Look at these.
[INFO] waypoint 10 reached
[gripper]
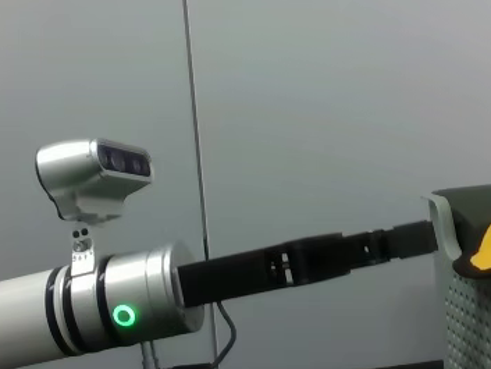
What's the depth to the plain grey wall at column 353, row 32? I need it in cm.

82.4

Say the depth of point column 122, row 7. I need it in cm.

78.7

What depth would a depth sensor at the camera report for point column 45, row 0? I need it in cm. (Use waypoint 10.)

77.4

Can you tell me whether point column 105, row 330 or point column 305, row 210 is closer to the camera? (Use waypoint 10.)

point column 105, row 330

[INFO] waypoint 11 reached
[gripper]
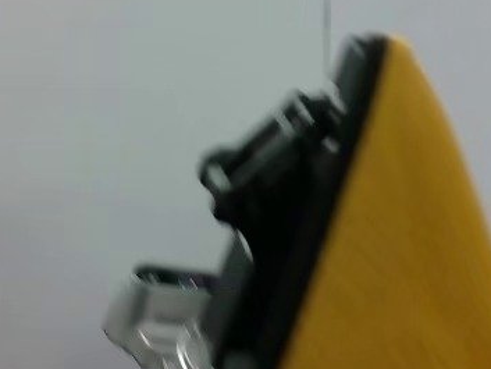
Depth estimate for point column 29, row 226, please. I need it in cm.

77.3

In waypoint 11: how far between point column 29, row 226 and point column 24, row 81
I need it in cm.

13.5

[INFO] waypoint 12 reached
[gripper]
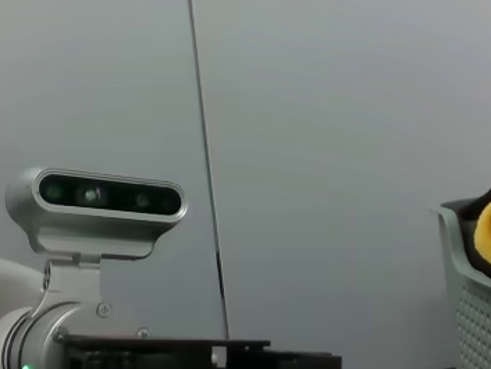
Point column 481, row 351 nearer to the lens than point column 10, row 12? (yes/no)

Yes

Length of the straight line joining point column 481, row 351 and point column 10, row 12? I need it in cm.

51.3

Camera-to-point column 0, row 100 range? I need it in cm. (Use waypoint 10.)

77.6

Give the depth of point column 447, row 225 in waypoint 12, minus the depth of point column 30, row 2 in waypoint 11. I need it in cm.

-19.8

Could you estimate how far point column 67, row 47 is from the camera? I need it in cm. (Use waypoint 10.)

78.2

